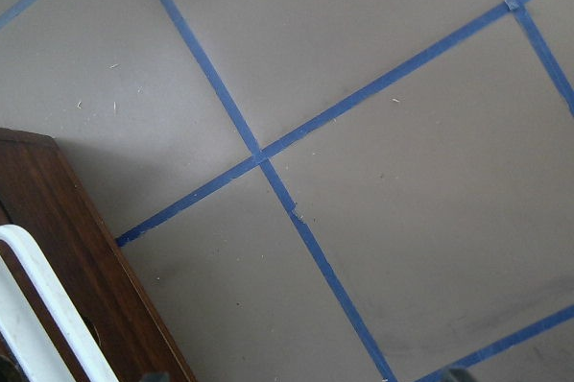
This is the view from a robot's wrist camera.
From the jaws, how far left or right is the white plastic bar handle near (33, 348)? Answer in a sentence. Measured sideways from the fingers, the position of the white plastic bar handle near (33, 348) is 15.2 centimeters left.
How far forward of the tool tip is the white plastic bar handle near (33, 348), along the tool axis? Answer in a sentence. The forward distance from the fingertips along the approach axis to the white plastic bar handle near (33, 348) is 9.7 centimeters.
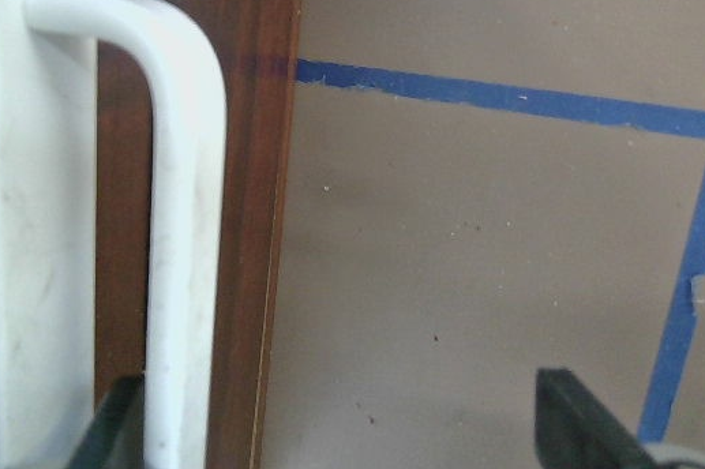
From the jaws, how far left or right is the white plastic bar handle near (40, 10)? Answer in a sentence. Measured sideways from the fingers, the position of the white plastic bar handle near (40, 10) is 5.1 centimeters left.
